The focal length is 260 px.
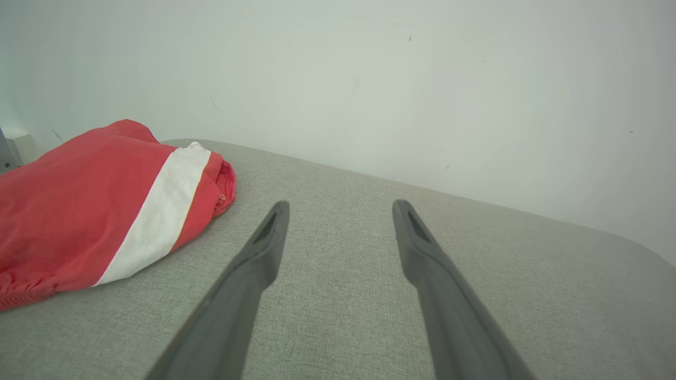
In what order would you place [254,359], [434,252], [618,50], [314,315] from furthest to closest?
[618,50], [314,315], [254,359], [434,252]

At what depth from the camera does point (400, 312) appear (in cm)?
24.7

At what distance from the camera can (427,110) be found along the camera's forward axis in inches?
23.22

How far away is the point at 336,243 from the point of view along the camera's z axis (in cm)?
30.6

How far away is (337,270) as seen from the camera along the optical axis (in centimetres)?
27.4

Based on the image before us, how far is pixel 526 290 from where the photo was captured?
302mm

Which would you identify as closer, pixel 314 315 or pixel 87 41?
pixel 314 315

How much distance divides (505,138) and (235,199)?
620 millimetres

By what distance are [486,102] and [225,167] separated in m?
0.566

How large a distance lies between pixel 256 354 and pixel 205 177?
0.665ft

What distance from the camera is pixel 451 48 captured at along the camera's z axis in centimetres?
52.7

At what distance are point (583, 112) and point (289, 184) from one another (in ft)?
2.251

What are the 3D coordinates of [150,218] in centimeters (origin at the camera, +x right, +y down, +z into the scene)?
(-17.5, 1.5, 23.4)

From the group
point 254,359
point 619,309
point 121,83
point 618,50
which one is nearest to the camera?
point 254,359

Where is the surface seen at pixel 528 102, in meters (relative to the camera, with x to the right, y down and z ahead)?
(0.430, -0.225, 0.565)

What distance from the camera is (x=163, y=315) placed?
8.00 inches

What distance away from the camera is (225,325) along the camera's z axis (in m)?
0.060

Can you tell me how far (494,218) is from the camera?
17.56 inches

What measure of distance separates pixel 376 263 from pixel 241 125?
0.519 metres

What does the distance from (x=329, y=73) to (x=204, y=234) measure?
17.68 inches

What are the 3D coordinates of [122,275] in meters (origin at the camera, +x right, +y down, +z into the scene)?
(-0.183, 0.062, 0.210)

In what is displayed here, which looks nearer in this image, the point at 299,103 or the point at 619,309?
the point at 619,309

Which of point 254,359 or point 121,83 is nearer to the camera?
point 254,359
